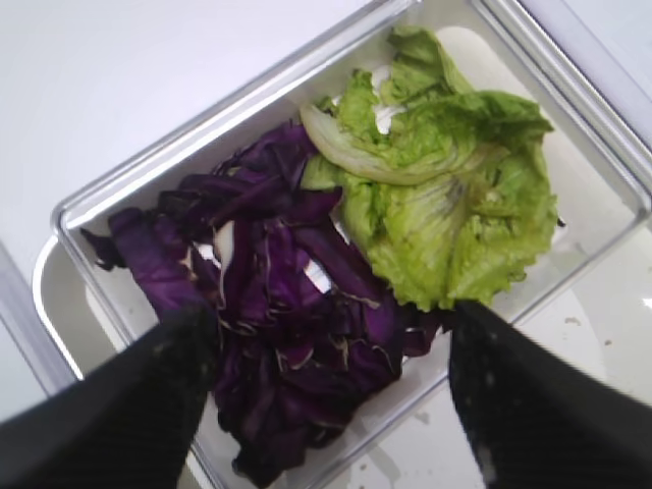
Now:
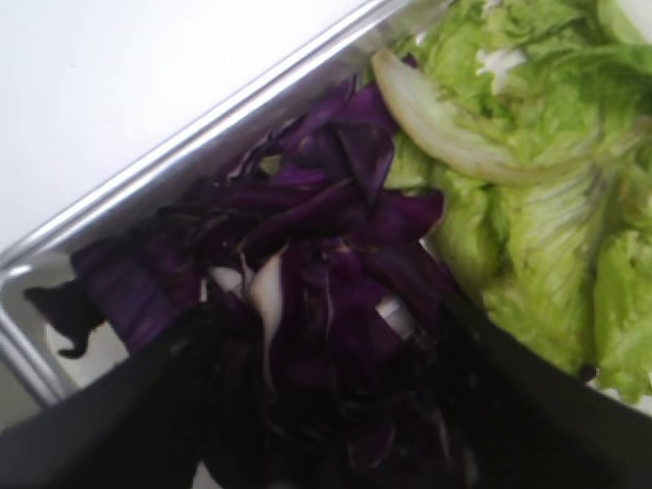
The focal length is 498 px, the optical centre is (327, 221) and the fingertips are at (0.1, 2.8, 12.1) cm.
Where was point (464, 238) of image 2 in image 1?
[359, 219]
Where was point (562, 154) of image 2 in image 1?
[427, 168]
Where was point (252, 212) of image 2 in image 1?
[218, 194]
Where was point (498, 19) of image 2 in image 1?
[388, 87]
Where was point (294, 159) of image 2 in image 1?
[248, 165]
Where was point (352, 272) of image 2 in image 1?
[285, 240]
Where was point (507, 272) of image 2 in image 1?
[382, 235]
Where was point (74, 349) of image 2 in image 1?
[104, 265]
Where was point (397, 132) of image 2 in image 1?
[317, 154]
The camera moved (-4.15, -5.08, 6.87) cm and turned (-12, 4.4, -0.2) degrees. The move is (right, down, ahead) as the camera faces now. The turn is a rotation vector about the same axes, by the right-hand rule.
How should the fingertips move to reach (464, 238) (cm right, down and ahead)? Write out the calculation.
Same point in image 1: (359, 219)
Lens distortion: small
Without the rotation = (359, 219) rotated by (12, -4.4, 0.2) degrees = (321, 113)
Disparity in x = 321 - 464 = -143 px
Pixels from centre = 321 - 327 = -6 px
Depth = (focal length * move right - pixels from centre * move ahead) / disparity = (498 * (-4.15) - (-6) * 6.87) / (-143) = (-2066.7 - (-41.22)) / (-143) = -2025.48 / (-143) = 14.2 cm
Right of the camera = (x - centre x) * depth / focal length = (464 - 327) * 14.2 / 498 = 3.9 cm
Down from the camera = (y - centre y) * depth / focal length = (238 - 221) * 14.2 / 498 = 0.5 cm
From the fingertips = (right, down, depth) - fingertips = (3.9, 0.5, 14.2) - (0.1, 2.8, 12.1) = (3.8, -2.3, 2.1) cm
Is that point where the fingertips would close? no
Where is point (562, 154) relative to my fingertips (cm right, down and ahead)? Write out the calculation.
Same point in image 1: (427, 168)
Lens distortion: small
Without the rotation = (427, 168) rotated by (12, -4.4, 0.2) degrees = (392, 60)
Disparity in x = 392 - 562 = -170 px
Pixels from centre = 392 - 327 = 65 px
Depth = (focal length * move right - pixels from centre * move ahead) / disparity = (498 * (-4.15) - 65 * 6.87) / (-170) = (-2066.7 - 446.55) / (-170) = -2513.25 / (-170) = 14.8 cm
Right of the camera = (x - centre x) * depth / focal length = (562 - 327) * 14.8 / 498 = 7.0 cm
Down from the camera = (y - centre y) * depth / focal length = (154 - 221) * 14.8 / 498 = -2.0 cm
From the fingertips = (right, down, depth) - fingertips = (7.0, -2.0, 14.8) - (0.1, 2.8, 12.1) = (6.9, -4.8, 2.7) cm
Is that point where the fingertips would close? no
